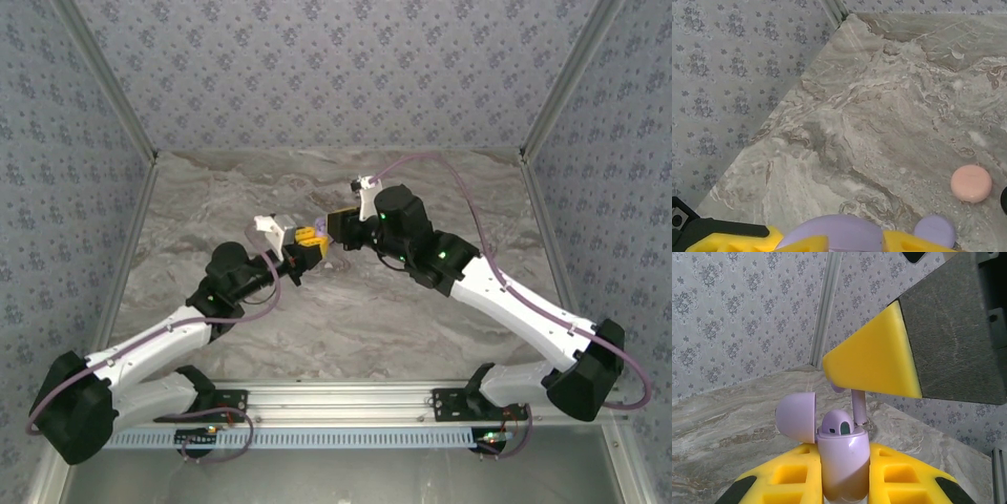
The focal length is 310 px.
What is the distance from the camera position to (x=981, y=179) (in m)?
0.376

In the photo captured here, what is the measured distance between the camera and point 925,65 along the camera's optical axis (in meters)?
0.565

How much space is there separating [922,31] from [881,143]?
26.8 centimetres

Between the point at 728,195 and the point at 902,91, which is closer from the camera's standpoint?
the point at 902,91

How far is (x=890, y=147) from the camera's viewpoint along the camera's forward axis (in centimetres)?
49.4

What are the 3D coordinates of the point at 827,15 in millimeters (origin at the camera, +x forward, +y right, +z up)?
(840, -33, 295)

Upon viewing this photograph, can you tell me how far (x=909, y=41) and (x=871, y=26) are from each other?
13.4 cm

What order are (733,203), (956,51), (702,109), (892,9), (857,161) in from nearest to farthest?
(857,161)
(956,51)
(733,203)
(702,109)
(892,9)

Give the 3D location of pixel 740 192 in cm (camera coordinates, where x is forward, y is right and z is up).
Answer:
(59.8, -18.7, -12.7)

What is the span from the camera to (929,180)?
429 millimetres

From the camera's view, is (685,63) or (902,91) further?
(685,63)

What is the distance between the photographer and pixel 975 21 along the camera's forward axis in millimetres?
570

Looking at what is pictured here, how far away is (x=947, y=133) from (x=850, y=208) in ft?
0.599

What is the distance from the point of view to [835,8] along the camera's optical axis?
829 mm

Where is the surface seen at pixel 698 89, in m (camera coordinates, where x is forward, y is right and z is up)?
(0.649, -0.287, 0.075)

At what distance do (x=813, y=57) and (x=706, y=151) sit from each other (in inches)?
14.01

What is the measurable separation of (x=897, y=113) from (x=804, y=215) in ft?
0.741

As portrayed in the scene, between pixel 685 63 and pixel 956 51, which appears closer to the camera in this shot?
pixel 956 51

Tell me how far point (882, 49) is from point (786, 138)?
0.269 metres

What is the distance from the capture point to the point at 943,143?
0.452 metres

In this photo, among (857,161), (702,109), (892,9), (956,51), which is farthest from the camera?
(892,9)

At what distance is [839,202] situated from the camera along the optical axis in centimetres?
47.8

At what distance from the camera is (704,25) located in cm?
62.8
